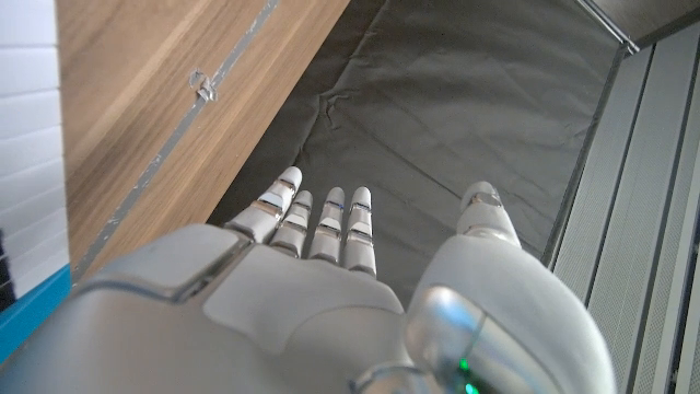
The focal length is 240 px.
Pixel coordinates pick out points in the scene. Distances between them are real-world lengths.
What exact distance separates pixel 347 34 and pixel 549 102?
659 millimetres

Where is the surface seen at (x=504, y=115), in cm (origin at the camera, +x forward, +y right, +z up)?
(71.9, 44.5, 24.6)

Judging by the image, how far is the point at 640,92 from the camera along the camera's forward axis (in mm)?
1522

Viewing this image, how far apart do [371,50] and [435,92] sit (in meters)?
0.199

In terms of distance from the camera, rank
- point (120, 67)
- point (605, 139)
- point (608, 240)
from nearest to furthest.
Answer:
point (120, 67) < point (608, 240) < point (605, 139)

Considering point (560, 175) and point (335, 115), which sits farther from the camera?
point (560, 175)

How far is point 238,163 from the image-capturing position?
18.99 inches

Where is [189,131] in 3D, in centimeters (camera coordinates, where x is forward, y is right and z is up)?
(26.6, -18.1, 7.5)

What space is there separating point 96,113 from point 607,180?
6.707ft

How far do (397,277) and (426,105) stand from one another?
423 mm

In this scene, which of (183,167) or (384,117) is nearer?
(183,167)

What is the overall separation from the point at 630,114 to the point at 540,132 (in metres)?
1.363

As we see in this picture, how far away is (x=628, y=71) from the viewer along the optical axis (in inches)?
64.83

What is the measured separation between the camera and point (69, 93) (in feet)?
0.448

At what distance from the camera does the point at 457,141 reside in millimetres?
676

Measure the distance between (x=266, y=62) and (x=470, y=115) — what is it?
56.9 cm

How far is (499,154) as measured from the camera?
71.4 cm

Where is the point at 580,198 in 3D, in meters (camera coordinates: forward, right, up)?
(1.463, 1.361, 0.039)

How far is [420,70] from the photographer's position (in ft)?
2.119

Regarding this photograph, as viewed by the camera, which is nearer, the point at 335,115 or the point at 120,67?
the point at 120,67

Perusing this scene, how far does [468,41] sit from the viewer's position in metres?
0.693

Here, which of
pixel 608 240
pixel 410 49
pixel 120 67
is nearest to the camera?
pixel 120 67

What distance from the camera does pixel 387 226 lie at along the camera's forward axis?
0.603m
